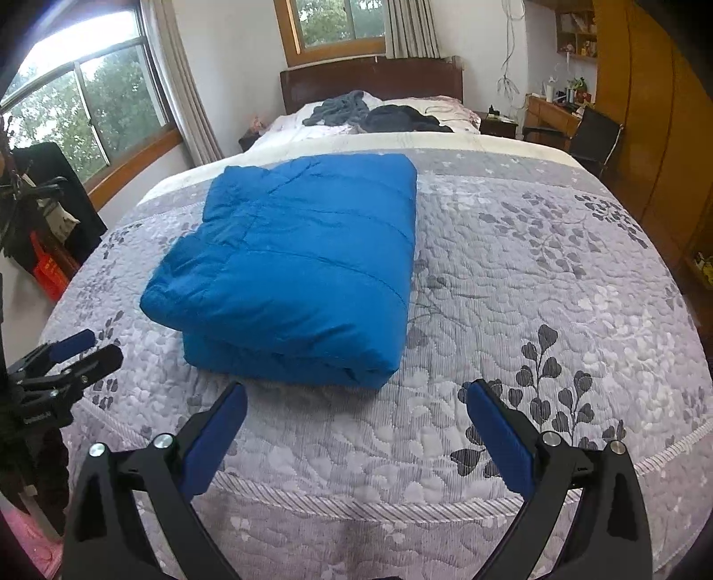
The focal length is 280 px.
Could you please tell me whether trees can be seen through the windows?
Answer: Yes, they can.
Tell me the distance between the camera and the dark wooden headboard at pixel 370,80.
Answer: ~78.0 in
camera to the crumpled grey-blue garment at pixel 343,109 distance pls
Answer: ~70.0 in
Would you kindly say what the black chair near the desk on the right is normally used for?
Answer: Sitting on.
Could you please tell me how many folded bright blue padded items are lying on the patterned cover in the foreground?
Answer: There is one folded bright blue padded item.
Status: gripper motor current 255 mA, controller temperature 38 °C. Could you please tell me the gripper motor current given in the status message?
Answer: 255 mA.
